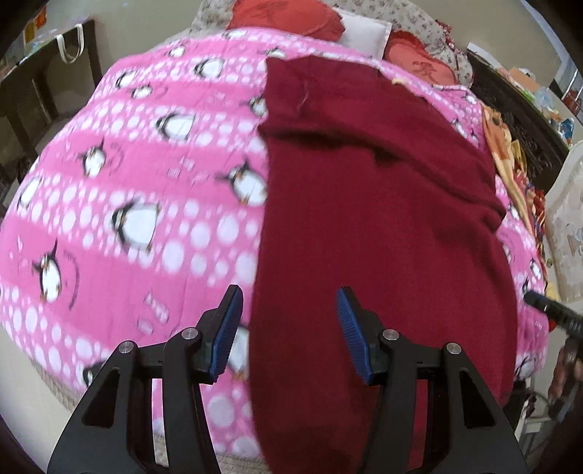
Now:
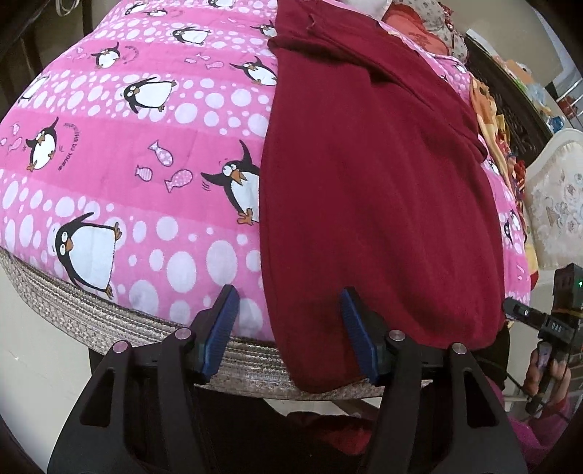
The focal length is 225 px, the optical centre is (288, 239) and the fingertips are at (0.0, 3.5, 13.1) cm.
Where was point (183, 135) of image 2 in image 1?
[173, 286]
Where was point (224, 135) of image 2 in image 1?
[213, 287]
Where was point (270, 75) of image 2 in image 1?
[258, 187]
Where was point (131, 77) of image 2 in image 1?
[117, 197]
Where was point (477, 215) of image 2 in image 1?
[491, 301]
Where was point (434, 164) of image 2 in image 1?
[444, 266]
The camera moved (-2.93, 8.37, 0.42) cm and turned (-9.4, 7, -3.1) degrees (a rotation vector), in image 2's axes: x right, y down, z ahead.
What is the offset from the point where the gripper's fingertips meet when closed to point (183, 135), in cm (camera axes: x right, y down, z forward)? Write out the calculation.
Match in image 1: (173, 286)
Lens distortion: too large to triangulate
Depth by eye ~ 14.1 cm
Right of the camera ~ -7.8 cm
Down from the camera ~ -7.7 cm
From the fingertips = (right, down, depth) - fingertips = (-7.8, -7.7, 14.1) - (0.0, 3.5, 13.1) = (-7.8, -11.2, 1.0) cm
Would the fingertips close on that exact spot? no
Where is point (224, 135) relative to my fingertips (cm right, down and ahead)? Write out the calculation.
Match in image 1: (213, 287)
Lens distortion: too large to triangulate
Depth by eye ~ 15.1 cm
Right of the camera ~ -4.8 cm
Down from the camera ~ -7.7 cm
From the fingertips = (right, down, depth) - fingertips = (-4.8, -7.7, 15.1) - (0.0, 3.5, 13.1) = (-4.8, -11.2, 2.0) cm
Would the fingertips close on that exact spot? no
